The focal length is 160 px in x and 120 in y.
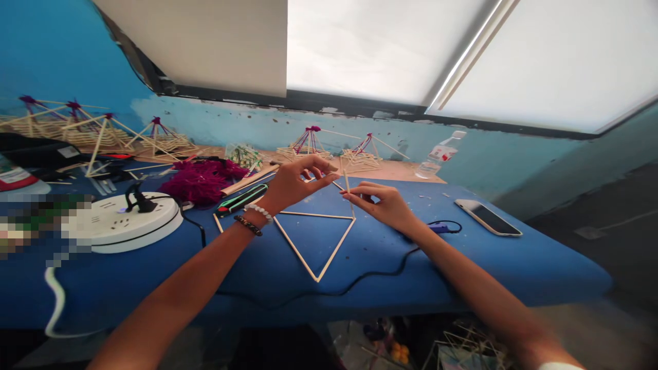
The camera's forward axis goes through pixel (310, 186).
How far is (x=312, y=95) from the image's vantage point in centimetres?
60.2

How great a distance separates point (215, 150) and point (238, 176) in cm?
28.8

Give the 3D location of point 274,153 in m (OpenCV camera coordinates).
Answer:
(-0.150, -0.182, 0.678)

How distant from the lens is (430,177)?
652 millimetres

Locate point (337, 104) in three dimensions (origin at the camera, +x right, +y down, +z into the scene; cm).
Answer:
(10.5, -41.9, 62.8)

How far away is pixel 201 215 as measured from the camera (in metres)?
0.348

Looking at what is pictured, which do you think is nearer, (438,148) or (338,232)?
(338,232)

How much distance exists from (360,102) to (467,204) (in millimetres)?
591

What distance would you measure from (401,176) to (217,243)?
2.198ft

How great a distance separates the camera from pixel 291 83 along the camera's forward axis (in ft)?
1.858

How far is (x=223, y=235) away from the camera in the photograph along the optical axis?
230mm

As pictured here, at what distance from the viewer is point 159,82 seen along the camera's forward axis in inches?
21.52

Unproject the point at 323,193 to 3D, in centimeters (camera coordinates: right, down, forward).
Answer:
(3.6, 2.3, 46.4)

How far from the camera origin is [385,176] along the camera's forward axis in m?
0.632

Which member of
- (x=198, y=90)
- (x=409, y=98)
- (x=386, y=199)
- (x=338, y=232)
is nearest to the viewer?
(x=386, y=199)

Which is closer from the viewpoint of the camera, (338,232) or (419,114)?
(338,232)

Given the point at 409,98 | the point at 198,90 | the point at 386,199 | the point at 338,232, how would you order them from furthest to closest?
the point at 409,98, the point at 198,90, the point at 338,232, the point at 386,199

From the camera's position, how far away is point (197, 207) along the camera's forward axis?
370mm

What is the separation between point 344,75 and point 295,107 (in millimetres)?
215

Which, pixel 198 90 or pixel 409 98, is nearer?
pixel 198 90

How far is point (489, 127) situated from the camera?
0.766 meters

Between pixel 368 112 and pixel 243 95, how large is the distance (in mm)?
482

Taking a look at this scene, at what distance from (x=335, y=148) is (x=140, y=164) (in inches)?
28.49
